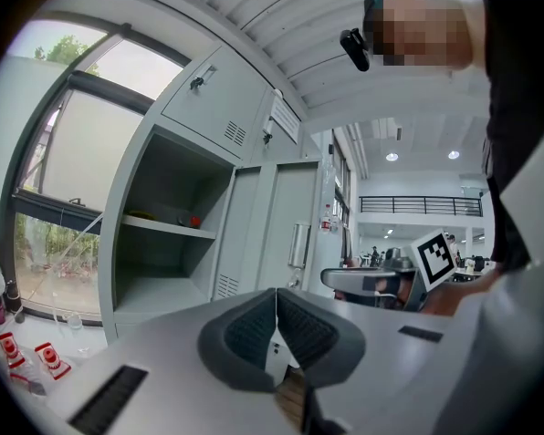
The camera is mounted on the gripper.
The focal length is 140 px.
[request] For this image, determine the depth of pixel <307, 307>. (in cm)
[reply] 7.3 cm
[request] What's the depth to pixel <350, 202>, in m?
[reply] 5.228 m
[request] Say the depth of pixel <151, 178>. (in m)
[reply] 0.477 m
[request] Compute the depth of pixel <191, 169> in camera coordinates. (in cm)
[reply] 47.0 cm
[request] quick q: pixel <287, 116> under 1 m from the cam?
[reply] yes
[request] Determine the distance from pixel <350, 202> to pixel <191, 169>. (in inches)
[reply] 233.9 in
